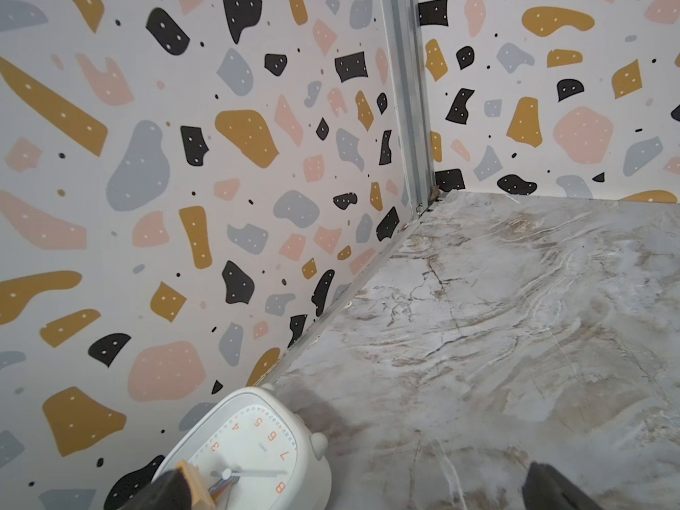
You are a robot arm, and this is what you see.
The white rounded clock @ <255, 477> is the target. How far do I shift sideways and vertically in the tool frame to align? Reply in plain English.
To center the white rounded clock @ <255, 477> on the tool axis, the gripper moves 56 mm to the left and 87 mm down.
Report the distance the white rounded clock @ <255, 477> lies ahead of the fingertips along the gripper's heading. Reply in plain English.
The gripper's remaining advance to be level with the white rounded clock @ <255, 477> is 72 mm.
